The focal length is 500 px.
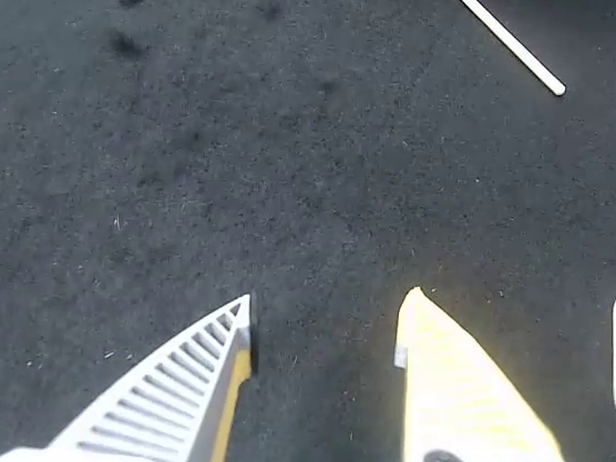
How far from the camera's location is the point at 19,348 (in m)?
0.180

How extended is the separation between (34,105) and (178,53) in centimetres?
7.8

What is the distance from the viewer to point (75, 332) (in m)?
0.187

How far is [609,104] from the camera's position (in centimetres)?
30.1

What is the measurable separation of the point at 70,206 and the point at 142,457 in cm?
16.2

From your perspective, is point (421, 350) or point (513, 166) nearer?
point (421, 350)

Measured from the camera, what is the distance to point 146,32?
0.274 m

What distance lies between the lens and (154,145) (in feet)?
0.773

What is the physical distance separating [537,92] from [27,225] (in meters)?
0.276

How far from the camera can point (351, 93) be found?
27.3 cm

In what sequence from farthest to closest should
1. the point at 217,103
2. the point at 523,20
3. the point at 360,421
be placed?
the point at 523,20
the point at 217,103
the point at 360,421

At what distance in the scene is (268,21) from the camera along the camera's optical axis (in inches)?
11.56

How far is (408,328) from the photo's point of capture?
0.119m

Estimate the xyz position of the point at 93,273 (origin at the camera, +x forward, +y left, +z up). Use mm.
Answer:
(199, 86, -17)

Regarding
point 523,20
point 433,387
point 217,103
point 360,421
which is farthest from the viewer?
point 523,20

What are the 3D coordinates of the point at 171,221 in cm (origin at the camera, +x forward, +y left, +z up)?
(21.6, 5.9, 0.4)

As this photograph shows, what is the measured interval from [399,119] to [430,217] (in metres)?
0.062

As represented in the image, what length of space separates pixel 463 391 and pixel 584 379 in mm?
144

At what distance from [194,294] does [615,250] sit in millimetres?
196

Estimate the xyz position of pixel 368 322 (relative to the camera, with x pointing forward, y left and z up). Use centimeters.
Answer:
(20.7, -2.4, -3.7)

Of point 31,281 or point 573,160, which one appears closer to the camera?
point 31,281

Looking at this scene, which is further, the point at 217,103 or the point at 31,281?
the point at 217,103

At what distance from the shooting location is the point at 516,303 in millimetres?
223
